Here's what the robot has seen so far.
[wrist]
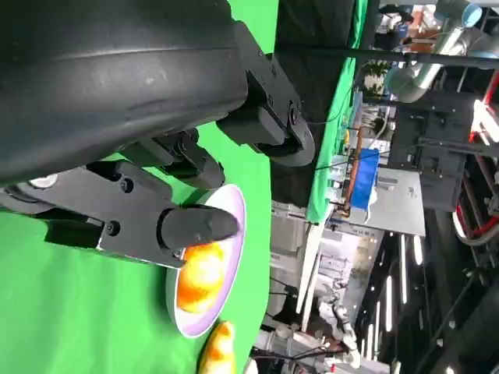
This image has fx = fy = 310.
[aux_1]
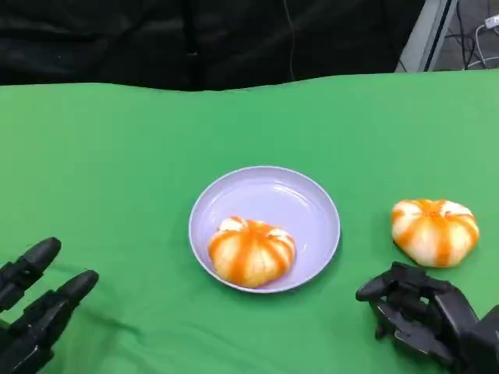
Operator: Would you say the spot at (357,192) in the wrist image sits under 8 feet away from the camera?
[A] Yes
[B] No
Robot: A
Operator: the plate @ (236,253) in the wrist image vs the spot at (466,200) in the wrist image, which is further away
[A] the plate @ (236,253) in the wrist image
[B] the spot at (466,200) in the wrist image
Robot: B
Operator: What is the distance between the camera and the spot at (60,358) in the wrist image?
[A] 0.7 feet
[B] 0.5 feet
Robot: A
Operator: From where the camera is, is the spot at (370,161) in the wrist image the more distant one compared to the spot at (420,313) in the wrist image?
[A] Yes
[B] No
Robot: B
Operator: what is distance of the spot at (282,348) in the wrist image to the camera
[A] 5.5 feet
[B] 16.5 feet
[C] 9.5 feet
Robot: C
